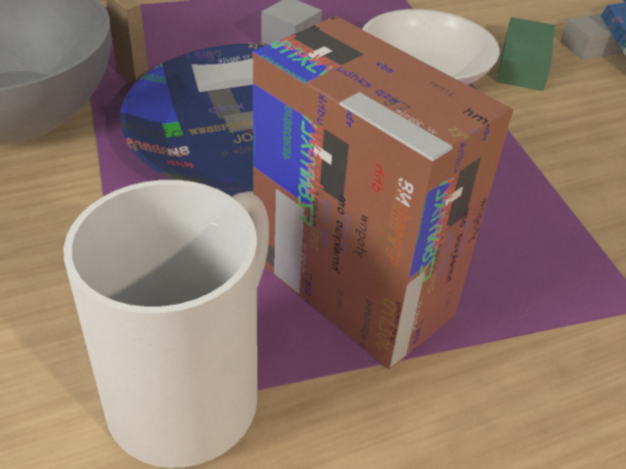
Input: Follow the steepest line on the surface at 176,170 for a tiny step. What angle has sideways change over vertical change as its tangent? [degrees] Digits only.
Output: 61
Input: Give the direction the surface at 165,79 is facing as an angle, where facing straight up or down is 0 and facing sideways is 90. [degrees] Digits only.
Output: 29
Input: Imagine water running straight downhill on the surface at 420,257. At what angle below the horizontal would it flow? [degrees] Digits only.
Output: 90
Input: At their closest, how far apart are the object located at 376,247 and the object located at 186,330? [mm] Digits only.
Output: 19
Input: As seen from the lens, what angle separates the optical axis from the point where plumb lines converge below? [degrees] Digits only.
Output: 46
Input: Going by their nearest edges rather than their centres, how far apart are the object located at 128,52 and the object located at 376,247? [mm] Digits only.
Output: 198
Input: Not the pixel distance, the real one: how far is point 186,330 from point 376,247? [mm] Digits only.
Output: 109
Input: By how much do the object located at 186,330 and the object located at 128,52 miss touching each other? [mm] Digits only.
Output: 238
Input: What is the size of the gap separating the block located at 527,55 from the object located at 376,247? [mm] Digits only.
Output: 228
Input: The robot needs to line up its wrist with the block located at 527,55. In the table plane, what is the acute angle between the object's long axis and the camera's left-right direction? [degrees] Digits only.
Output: 74
